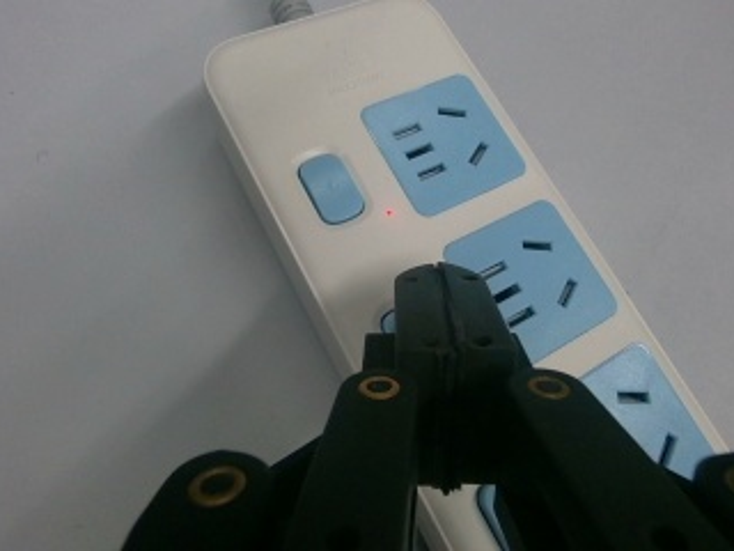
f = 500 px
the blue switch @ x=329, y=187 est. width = 12 millimetres
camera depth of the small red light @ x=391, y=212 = 120 millimetres
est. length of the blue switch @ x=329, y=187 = 18 millimetres
